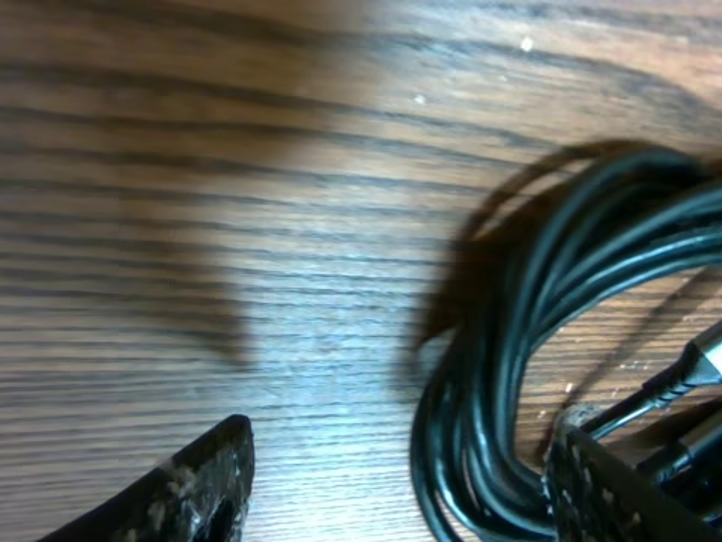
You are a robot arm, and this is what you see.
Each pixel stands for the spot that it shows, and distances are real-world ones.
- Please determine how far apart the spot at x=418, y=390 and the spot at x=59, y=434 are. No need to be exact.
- 3 inches
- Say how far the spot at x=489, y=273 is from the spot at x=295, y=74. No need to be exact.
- 2 inches
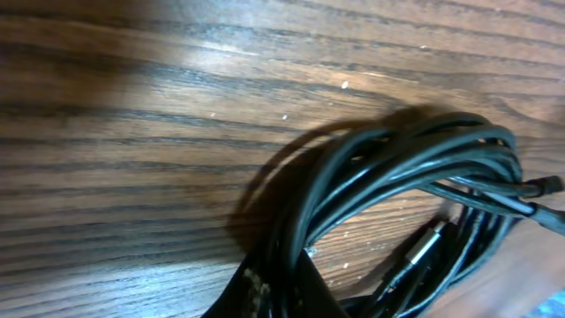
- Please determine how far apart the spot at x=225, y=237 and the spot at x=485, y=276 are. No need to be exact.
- 11 inches
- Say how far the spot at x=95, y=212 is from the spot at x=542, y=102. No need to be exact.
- 8 inches
